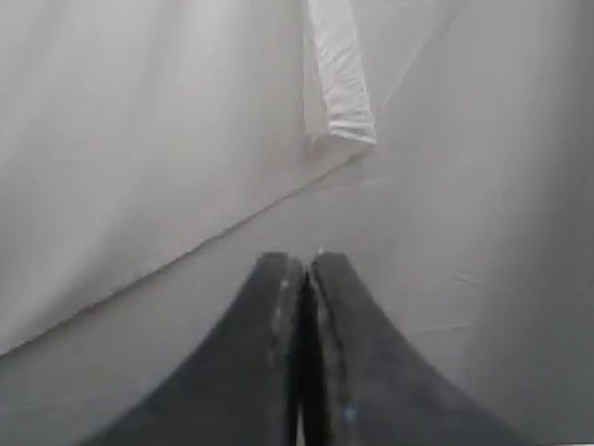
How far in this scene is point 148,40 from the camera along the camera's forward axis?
1086 mm

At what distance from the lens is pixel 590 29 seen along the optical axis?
1.05 metres

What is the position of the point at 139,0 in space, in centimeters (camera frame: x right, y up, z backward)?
(-22.0, 30.9, -106.8)

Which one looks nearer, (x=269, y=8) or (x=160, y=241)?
(x=269, y=8)

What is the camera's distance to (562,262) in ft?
3.71

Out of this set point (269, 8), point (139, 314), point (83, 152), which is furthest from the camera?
point (139, 314)

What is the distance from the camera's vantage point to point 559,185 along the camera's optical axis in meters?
1.11

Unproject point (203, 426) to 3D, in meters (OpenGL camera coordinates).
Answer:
(-0.008, -0.018, -0.071)

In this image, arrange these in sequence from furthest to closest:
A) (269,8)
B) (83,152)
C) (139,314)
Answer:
(139,314) > (83,152) > (269,8)

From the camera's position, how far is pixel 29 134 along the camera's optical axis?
113.9 cm

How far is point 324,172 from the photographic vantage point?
3.730ft

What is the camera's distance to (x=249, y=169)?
114.1 cm

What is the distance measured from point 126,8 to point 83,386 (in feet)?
1.94

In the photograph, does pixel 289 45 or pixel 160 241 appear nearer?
pixel 289 45

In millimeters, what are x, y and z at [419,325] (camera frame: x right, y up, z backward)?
(181, -150, -1190)

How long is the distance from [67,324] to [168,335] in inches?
6.13

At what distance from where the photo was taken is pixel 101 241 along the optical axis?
3.903 feet

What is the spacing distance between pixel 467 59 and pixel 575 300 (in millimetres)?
374

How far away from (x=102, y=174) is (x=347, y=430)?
1126 millimetres

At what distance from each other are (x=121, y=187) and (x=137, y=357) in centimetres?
27.5

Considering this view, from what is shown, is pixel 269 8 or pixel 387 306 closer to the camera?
pixel 269 8

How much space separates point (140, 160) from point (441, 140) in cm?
43.8

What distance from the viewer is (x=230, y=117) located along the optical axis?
3.659 feet
